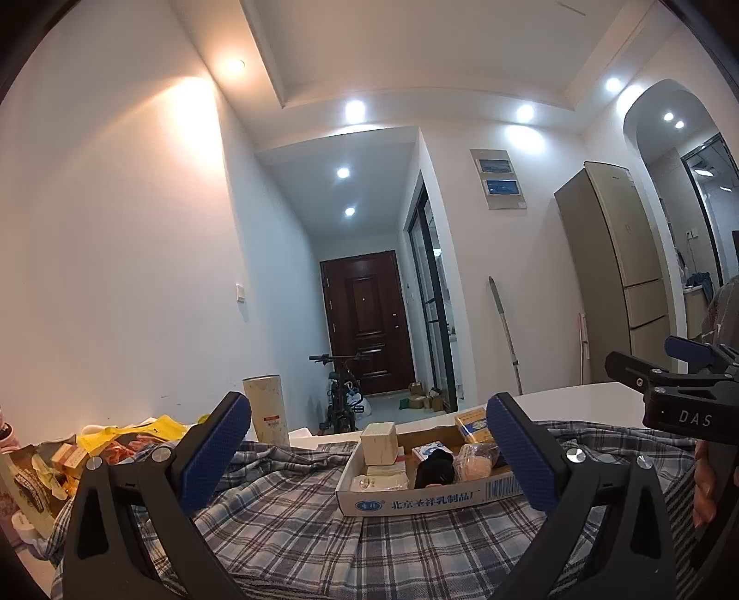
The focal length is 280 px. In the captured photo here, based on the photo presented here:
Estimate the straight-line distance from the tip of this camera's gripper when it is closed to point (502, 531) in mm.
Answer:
232

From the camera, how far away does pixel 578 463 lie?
0.190 feet

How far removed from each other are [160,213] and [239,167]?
906 millimetres

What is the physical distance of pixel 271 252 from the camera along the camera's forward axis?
2.050m

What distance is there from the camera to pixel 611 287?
4.170 ft

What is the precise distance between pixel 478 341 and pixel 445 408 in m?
1.492

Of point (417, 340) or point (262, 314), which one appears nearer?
point (262, 314)

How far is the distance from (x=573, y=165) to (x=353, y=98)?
73.53 inches

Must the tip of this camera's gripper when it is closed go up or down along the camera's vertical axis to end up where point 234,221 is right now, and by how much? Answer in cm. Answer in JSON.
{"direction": "up", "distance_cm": 53.9}

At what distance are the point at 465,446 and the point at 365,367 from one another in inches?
156.08

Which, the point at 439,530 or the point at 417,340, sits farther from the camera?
the point at 417,340

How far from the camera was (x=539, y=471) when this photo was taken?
66 millimetres

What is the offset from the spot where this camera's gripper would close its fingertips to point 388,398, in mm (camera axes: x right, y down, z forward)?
(269, 1185, 3738)

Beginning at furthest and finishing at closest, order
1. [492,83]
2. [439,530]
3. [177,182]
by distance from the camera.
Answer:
[492,83]
[177,182]
[439,530]

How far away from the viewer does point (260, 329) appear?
64.95 inches

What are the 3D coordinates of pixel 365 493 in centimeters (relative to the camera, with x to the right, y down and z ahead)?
(-0.4, 20.4, 27.1)

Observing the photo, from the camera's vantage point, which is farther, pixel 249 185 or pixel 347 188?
pixel 347 188

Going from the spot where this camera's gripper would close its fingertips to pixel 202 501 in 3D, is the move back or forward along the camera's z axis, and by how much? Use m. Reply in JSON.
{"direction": "back", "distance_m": 0.066}

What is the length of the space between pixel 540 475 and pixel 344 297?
14.104 feet

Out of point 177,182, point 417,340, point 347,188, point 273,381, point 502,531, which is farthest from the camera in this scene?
point 417,340

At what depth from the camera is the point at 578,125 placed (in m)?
1.634

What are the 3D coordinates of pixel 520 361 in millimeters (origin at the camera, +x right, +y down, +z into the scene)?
(937, 311, 1566)

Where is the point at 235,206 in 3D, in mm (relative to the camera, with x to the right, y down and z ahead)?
(-770, -609, 1433)

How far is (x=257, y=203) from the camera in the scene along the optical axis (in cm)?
182.2

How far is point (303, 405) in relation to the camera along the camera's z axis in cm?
227.7

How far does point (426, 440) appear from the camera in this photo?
0.433 m

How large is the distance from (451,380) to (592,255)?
68.48 inches
